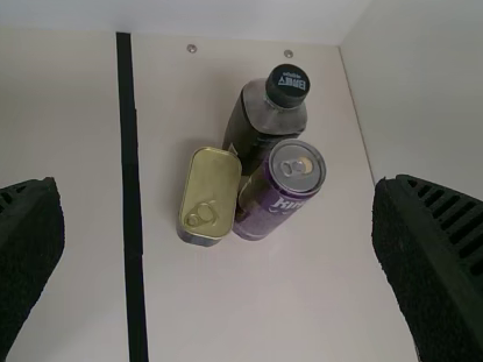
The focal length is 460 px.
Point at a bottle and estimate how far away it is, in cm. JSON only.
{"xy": [269, 114], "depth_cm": 44.7}
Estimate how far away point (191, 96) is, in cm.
58.5
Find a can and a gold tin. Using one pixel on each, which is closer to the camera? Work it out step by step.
Can: at (290, 177), depth: about 40.0 cm
Gold tin: at (212, 183), depth: about 49.2 cm
Depths: 40.0 < 49.2
Closer: can
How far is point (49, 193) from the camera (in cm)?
10.5
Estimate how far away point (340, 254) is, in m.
0.55
